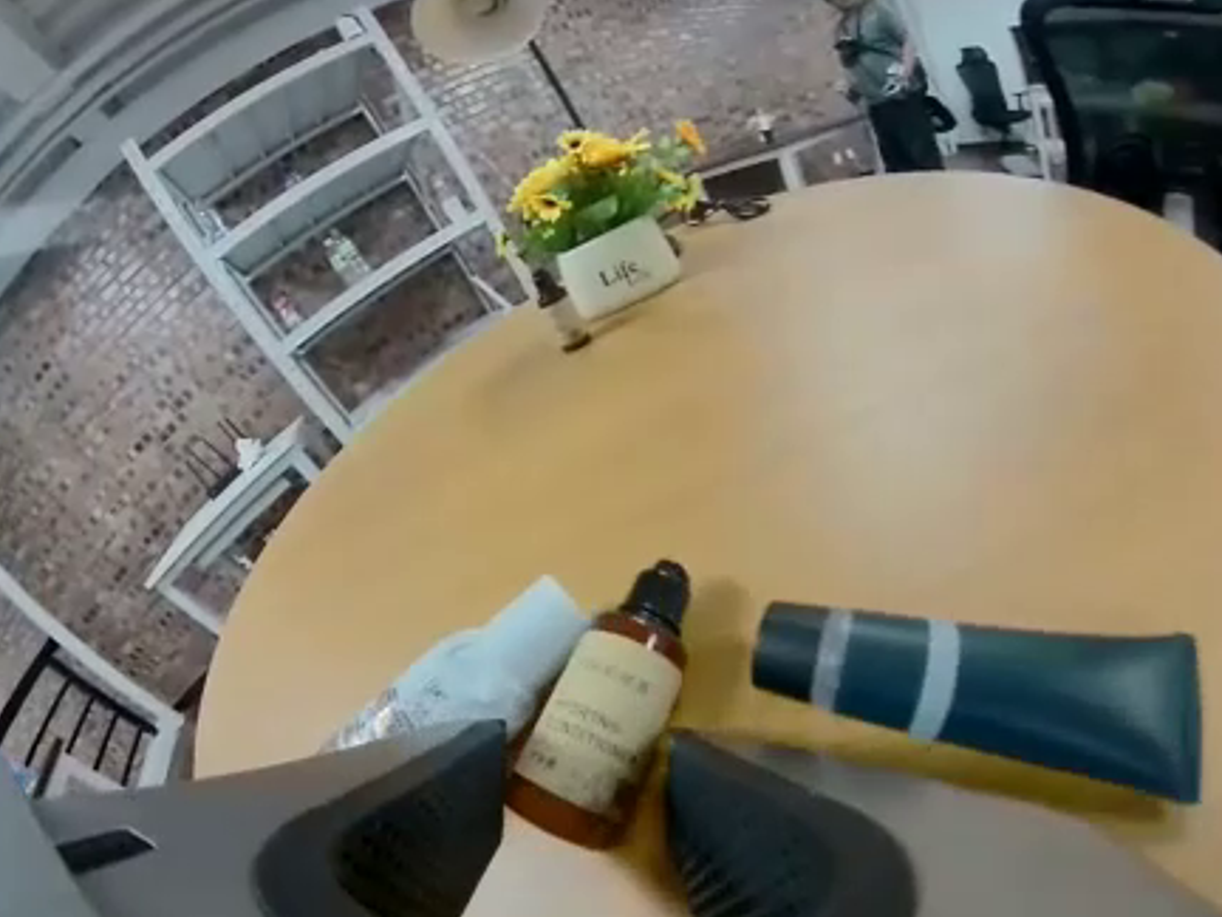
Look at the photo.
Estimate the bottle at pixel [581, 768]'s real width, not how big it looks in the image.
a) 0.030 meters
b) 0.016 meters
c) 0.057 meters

a

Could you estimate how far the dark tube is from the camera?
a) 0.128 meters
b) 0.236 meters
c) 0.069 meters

c

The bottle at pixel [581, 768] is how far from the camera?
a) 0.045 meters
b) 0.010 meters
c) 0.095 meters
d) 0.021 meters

c

